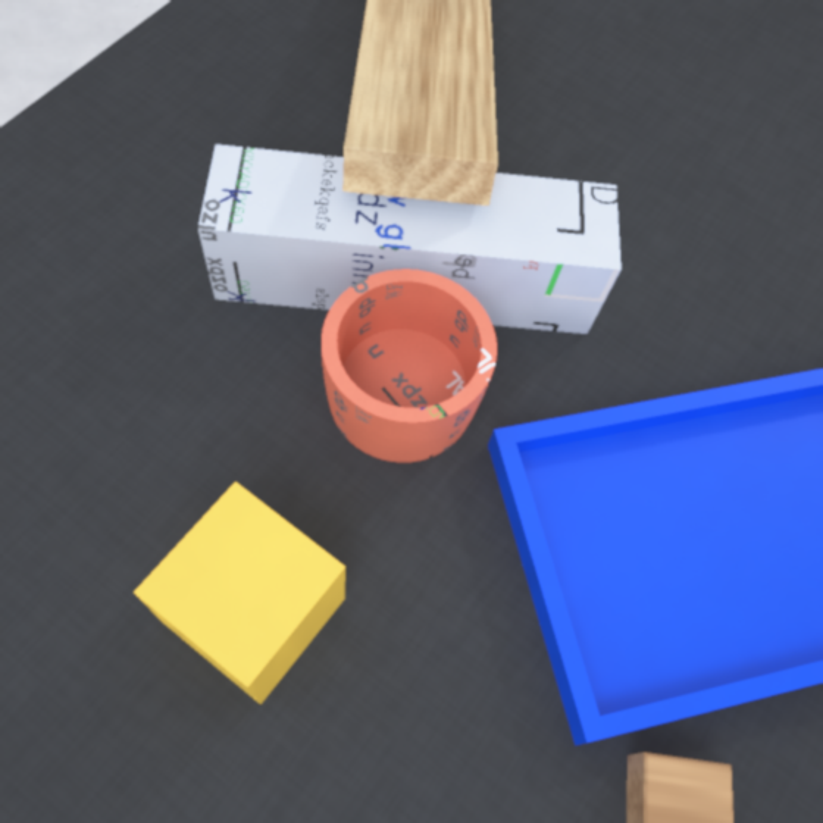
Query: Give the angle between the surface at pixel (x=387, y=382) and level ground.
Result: 0°
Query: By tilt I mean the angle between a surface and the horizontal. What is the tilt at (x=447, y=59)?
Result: 14°
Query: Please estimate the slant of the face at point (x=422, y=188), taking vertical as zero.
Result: 14°
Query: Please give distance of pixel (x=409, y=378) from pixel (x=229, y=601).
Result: 0.09 m
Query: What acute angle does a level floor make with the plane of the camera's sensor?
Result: 26°
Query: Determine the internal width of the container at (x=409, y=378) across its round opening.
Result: 0.04 m
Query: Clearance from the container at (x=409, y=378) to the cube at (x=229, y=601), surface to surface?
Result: 0.04 m
